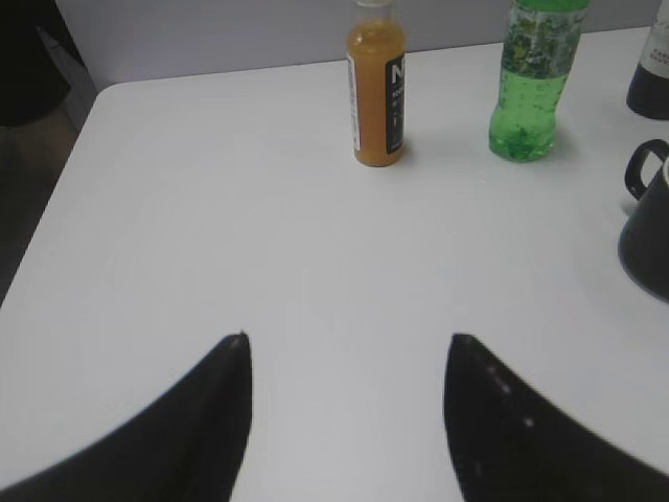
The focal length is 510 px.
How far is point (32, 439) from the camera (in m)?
0.314
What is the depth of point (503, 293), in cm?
37.5
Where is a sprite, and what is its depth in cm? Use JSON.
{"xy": [532, 83], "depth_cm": 41.1}
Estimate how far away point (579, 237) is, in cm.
40.7
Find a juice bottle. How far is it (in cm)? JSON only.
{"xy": [375, 89], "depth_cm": 42.3}
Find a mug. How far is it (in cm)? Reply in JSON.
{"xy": [648, 214], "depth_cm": 34.2}
